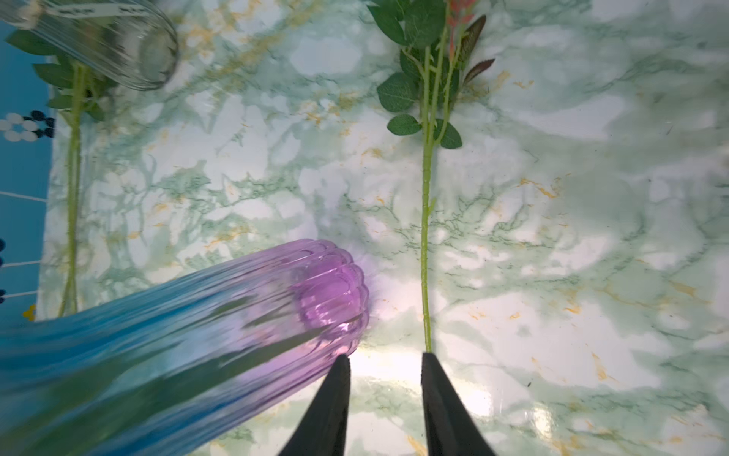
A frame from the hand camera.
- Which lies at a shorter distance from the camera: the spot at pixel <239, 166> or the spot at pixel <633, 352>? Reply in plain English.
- Of the spot at pixel <239, 166> and the spot at pixel <633, 352>, the shallower in depth is the spot at pixel <633, 352>.
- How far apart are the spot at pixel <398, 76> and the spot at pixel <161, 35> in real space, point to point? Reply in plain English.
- The real-world distance between the spot at pixel <398, 76> and the spot at pixel <161, 35> is approximately 12.4 in.
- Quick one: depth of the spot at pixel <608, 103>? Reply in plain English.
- From the viewpoint of this photo, the spot at pixel <608, 103> is 7.3 in away.
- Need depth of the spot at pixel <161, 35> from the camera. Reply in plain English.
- As far as I can tell, the spot at pixel <161, 35> is 12.4 in from the camera.
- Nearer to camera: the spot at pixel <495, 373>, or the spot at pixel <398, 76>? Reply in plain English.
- For the spot at pixel <495, 373> versus the spot at pixel <398, 76>, closer to the camera is the spot at pixel <495, 373>.
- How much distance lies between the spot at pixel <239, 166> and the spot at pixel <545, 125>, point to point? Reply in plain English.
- Taking depth into account, the spot at pixel <239, 166> and the spot at pixel <545, 125> are 12.0 in apart.
